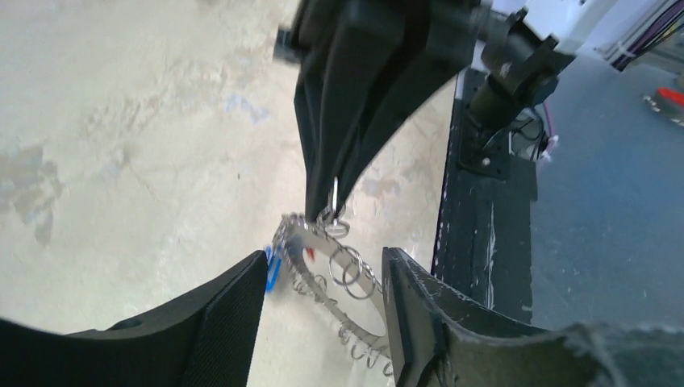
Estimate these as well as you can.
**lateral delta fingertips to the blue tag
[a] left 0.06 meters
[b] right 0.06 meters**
a

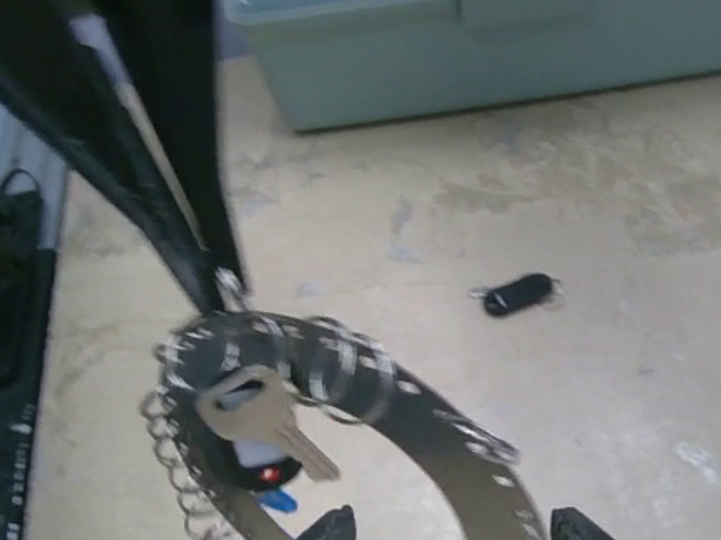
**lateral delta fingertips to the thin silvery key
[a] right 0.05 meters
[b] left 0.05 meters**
b

